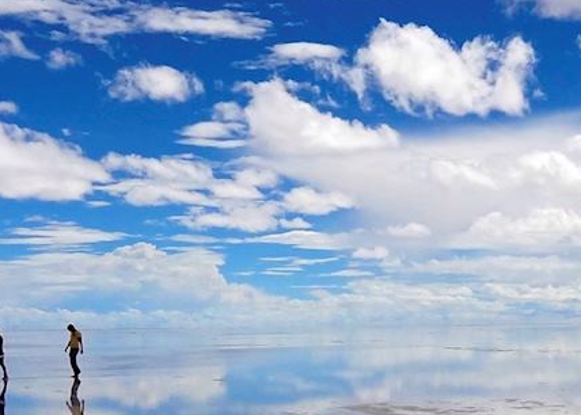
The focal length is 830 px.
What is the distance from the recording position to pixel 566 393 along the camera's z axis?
3446 cm

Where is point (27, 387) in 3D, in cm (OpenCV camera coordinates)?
(-1163, 803, 3793)

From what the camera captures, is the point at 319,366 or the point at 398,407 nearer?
the point at 398,407

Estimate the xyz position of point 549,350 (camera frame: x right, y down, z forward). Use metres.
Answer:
(24.44, 13.59, 76.67)

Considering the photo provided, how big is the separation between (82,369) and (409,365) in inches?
815

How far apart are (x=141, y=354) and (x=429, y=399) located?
149 ft

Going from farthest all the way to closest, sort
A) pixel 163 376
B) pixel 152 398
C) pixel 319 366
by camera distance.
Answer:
pixel 319 366 → pixel 163 376 → pixel 152 398

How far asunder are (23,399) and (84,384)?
6.90 meters

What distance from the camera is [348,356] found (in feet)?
221

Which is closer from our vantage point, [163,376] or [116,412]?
[116,412]

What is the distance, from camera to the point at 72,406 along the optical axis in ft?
97.1

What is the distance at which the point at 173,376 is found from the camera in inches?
1751

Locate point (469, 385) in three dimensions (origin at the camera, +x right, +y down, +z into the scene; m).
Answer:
(8.39, 8.42, 38.41)

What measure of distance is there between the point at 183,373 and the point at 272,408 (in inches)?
736

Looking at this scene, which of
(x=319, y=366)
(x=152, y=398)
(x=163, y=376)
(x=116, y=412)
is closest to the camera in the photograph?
(x=116, y=412)

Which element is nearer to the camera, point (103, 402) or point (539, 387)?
point (103, 402)

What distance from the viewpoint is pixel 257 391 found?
35743 millimetres

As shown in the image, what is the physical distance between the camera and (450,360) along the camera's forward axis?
6144 centimetres

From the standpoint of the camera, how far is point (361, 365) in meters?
54.3

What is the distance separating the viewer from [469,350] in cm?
7799

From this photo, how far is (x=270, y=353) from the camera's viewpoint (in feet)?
236

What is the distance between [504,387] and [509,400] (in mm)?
6219

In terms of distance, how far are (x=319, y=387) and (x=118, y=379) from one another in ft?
36.4
